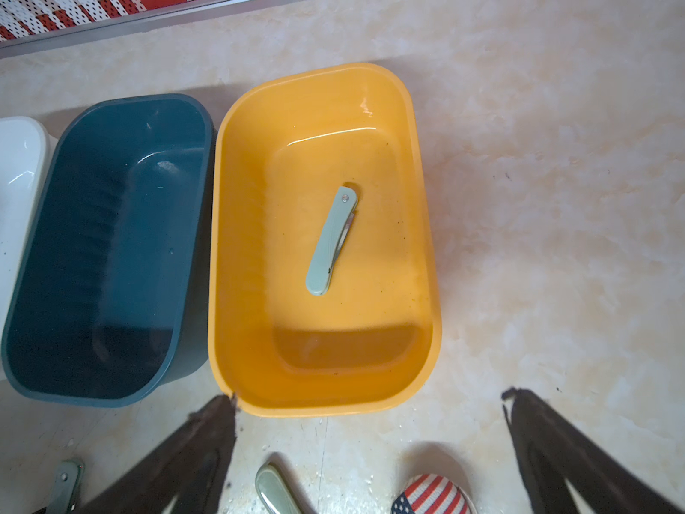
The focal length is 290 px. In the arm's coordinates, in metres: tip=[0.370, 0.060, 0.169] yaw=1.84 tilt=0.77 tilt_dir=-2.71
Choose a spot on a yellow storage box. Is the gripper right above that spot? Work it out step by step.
Yellow storage box: at (241, 223)
Spot straight below the gripper: (393, 382)
Error right in the image ≈ -0.135 m
Error up in the image ≈ 0.117 m
Image right, in the arm's axes = (cos(yaw), sin(yaw)) = (cos(1.84), sin(1.84)) = (-0.266, 0.964)
Image up, in the arm's axes = (-sin(yaw), cos(yaw)) = (-0.964, -0.266)
Move = error right × image right + error up × image up = -0.135 × (-0.266, 0.964) + 0.117 × (-0.964, -0.266) = (-0.077, -0.161) m
New position = tip + move = (0.370, 0.060) + (-0.077, -0.161) = (0.293, -0.101) m
Distance to move = √((-0.077)² + (-0.161)²) = 0.178 m
Lined up (within 0.02 m)? 0.178 ≥ 0.02, so no
